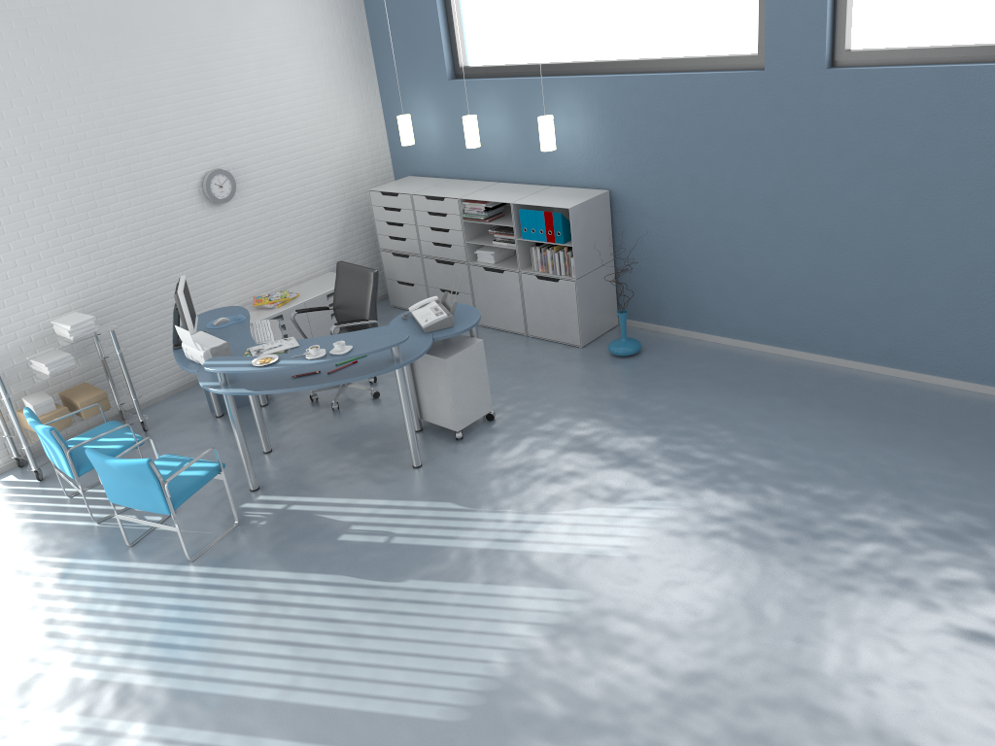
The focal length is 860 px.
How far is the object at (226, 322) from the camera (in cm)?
624.2
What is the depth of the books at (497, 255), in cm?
738.1
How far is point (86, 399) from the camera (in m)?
6.209
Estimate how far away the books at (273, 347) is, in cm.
565.5
